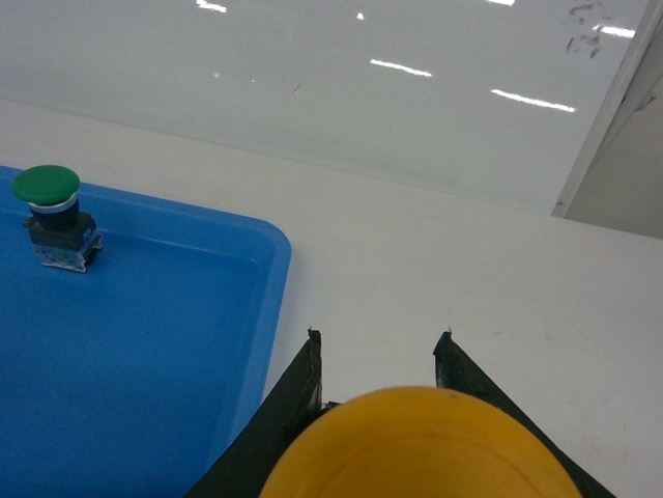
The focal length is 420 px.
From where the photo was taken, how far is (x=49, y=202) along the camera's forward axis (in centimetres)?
26.8

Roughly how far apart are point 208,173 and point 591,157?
475 millimetres

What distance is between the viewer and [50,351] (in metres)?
0.27

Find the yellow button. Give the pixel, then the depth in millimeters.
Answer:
(420,444), 63 millimeters

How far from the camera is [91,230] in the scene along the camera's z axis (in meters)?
0.31

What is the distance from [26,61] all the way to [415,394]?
1.960 ft

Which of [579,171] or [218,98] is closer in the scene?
[218,98]

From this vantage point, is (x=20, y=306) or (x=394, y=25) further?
(x=394, y=25)

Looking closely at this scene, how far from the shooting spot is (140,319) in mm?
303

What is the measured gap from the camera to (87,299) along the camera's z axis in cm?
30.4

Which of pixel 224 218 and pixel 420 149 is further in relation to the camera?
pixel 420 149

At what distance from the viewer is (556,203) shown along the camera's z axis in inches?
22.07

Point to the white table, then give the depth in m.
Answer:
(466, 271), 0.428 m

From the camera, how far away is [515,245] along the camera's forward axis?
0.48m

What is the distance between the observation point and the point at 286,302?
0.35m

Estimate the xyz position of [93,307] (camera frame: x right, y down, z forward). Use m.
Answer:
(-0.178, 0.036, 0.301)

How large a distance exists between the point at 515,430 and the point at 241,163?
1.486ft

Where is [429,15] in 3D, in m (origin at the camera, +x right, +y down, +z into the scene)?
(0.098, -0.264, 0.448)

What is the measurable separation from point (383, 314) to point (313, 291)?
0.07m
